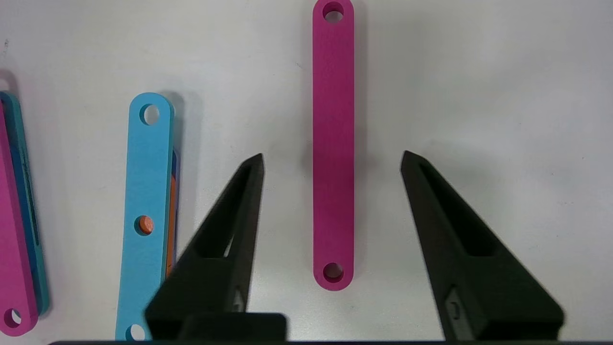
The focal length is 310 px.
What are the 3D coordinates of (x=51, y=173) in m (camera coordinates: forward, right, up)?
(0.157, -0.131, 0.002)

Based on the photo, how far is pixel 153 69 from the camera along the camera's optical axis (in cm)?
14.9

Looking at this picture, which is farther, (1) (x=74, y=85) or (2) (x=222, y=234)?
(1) (x=74, y=85)

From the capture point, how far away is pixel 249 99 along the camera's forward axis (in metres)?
0.144

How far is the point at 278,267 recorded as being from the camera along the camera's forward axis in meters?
0.143

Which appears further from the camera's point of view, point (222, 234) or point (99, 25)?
point (99, 25)

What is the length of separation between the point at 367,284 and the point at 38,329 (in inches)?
6.67

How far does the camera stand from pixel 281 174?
143mm

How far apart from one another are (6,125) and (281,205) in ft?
0.476

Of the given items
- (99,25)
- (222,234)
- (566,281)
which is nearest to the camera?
(222,234)

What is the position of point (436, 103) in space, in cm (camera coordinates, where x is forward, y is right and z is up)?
(13.4, 5.5, 3.2)

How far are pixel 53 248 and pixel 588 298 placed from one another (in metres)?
0.248

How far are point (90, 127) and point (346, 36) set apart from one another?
13.1 cm

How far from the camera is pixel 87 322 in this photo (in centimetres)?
15.6

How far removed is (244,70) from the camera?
144mm

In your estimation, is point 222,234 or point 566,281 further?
point 566,281

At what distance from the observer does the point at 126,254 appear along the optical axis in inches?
5.51

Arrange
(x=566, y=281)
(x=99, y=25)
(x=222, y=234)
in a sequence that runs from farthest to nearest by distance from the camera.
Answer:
(x=99, y=25)
(x=566, y=281)
(x=222, y=234)

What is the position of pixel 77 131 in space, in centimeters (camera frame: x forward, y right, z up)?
(15.4, -11.6, 2.3)

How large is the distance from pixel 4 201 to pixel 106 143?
0.053 meters

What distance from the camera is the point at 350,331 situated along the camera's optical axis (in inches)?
5.50

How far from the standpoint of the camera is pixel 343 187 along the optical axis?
0.133 m

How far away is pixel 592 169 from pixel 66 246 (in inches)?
9.60
